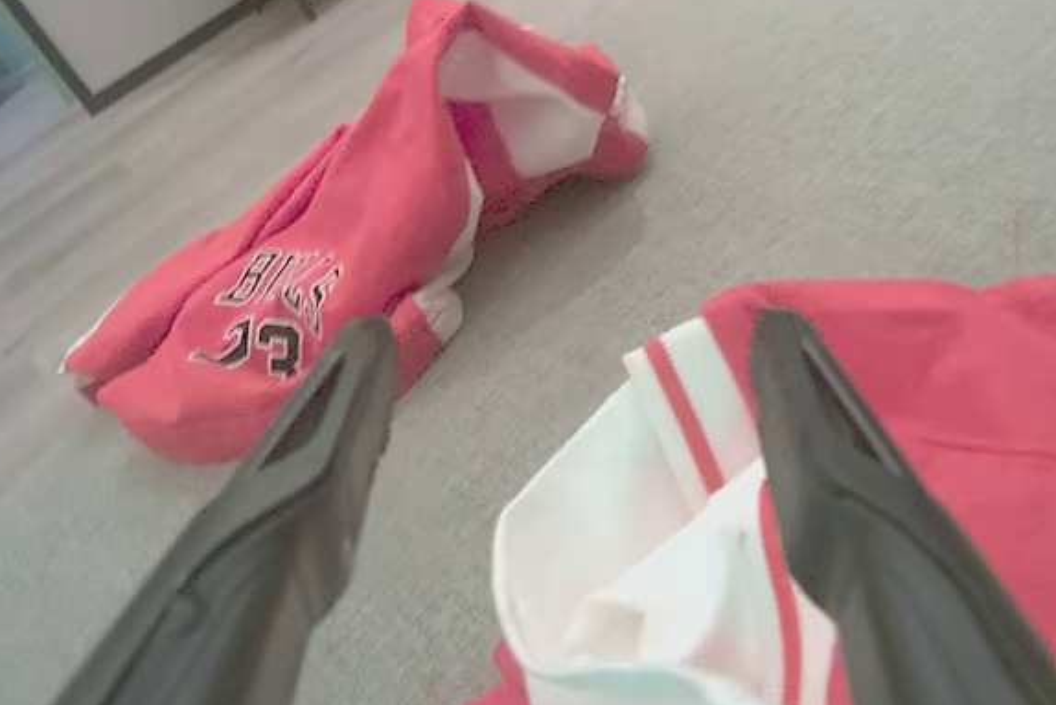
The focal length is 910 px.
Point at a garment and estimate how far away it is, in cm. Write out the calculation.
Pixel: (497, 116)
Endpoints: (162, 453), (563, 45)
Size in the image = sqrt((563 - 162)^2 + (453 - 45)^2) = 572 px
Real size: about 18.8 cm
Distance = focal length * real size / size in the image = 910 * 18.8 / 572 = 29.9 cm
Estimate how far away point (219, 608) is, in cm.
7.1
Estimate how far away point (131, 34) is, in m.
2.112
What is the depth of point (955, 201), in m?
0.244
